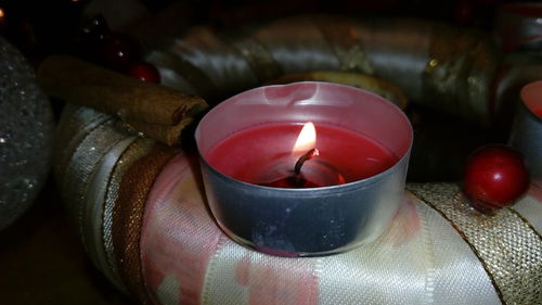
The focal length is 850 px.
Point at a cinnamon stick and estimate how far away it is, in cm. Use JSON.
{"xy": [115, 92], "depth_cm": 19.8}
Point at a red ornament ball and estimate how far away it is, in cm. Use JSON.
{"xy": [495, 177], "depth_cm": 16.9}
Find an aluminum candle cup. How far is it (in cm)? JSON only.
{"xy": [306, 204], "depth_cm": 15.0}
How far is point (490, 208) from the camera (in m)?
0.174
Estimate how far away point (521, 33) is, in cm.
24.4
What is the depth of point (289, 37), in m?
0.263
